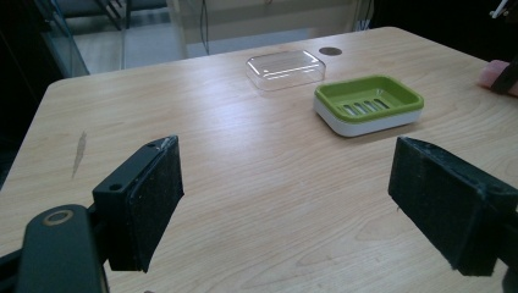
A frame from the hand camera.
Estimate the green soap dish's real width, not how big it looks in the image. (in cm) 13.5 centimeters
